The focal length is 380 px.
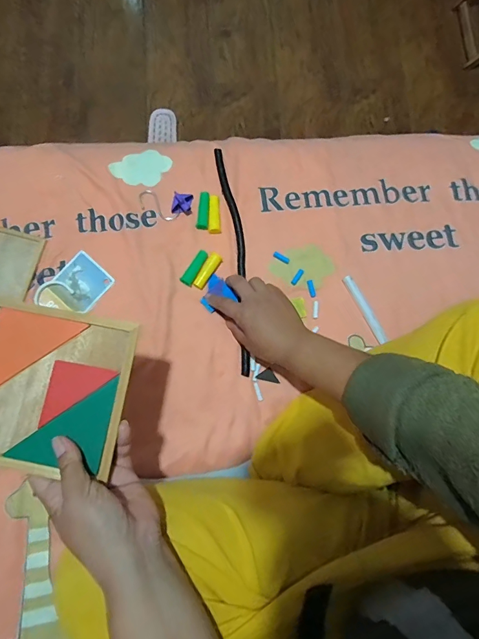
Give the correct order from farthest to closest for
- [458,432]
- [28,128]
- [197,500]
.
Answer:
[28,128]
[197,500]
[458,432]

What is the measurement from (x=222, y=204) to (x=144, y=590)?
1.550 feet

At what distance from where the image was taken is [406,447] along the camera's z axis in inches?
14.31

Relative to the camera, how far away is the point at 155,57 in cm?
111.1

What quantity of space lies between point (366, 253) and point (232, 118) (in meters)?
0.756

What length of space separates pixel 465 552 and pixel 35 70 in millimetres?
1472

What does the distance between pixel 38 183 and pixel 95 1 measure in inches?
40.56

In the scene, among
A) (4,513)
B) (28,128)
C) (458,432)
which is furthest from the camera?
(28,128)

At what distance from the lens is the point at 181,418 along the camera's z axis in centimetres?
54.0

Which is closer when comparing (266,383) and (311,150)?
(266,383)

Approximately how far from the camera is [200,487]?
0.411 metres

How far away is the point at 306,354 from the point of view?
1.528 ft

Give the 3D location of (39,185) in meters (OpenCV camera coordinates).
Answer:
(-0.308, -0.206, 0.542)

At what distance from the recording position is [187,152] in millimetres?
587

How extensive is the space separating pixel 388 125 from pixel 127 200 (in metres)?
0.984

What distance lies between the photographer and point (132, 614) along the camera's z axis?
293mm

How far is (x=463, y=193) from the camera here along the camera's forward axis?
62.2cm

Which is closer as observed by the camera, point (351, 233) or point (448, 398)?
point (448, 398)

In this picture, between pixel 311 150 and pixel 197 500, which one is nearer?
pixel 197 500

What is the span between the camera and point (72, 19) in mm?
1102

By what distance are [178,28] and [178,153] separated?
85.8 cm

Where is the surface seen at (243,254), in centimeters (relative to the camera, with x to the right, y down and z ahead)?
(0.4, -10.2, 57.6)

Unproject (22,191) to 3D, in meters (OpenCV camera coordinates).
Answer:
(-0.333, -0.197, 0.538)
